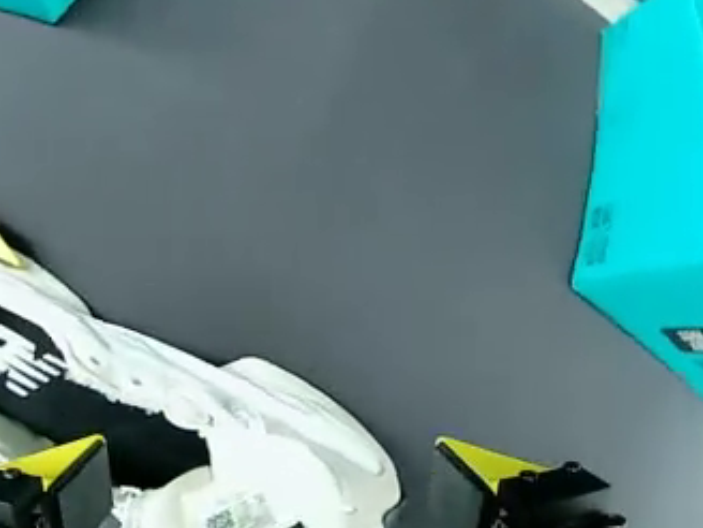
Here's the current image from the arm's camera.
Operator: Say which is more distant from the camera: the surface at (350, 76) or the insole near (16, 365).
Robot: The surface at (350, 76), I'd say.
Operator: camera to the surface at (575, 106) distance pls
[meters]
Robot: It's 0.36 meters away.
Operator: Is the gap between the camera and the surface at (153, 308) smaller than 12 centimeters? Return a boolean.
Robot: False
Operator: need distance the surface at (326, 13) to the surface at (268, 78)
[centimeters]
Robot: It's about 7 centimeters.
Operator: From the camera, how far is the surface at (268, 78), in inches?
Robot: Roughly 11 inches from the viewpoint.
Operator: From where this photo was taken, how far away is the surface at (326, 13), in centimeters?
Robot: The depth is 30 centimeters.
